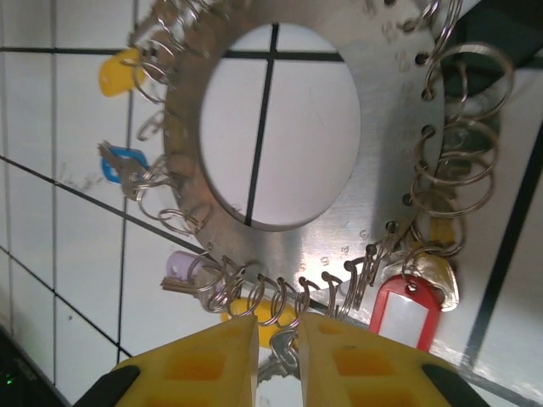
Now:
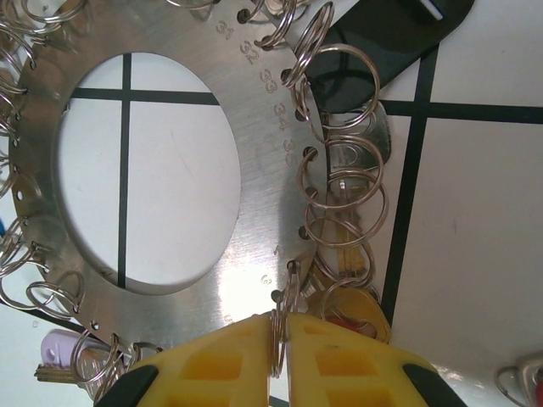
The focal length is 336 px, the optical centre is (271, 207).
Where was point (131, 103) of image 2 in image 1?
[274, 67]
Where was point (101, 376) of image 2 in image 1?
[211, 288]
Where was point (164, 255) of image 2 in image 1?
[278, 200]
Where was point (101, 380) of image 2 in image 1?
[209, 290]
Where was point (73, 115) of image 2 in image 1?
[221, 73]
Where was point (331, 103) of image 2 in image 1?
[459, 87]
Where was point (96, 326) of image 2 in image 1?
[210, 246]
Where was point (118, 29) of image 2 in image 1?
[273, 2]
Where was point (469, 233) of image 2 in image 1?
out of view
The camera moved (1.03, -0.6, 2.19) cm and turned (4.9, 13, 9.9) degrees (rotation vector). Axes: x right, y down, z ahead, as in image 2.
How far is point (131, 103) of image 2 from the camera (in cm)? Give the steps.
In image 1: (274, 67)
Lens distortion: small
Corrected for the turn = (274, 67) rotated by (-4.9, -13, -9.9) degrees = (176, 104)
Shift in x = 176 - 131 = 45 px
Pixels from centre = 176 - 271 = -95 px
Depth = (focal length × move right - pixels from centre × move ahead) / shift = (336 × 1.03 - (-95) × 2.19) / 45 = (346.08 - (-208.05)) / 45 = 554.13 / 45 = 12.3 cm
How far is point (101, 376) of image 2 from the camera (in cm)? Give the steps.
In image 1: (211, 288)
Lens distortion: small
Corrected for the turn = (211, 288) rotated by (-4.9, -13, -9.9) degrees = (144, 343)
Shift in x = 144 - 101 = 43 px
Pixels from centre = 144 - 271 = -127 px
Depth = (focal length × move right - pixels from centre × move ahead) / shift = (336 × 1.03 - (-127) × 2.19) / 43 = (346.08 - (-278.13)) / 43 = 624.21 / 43 = 14.5 cm
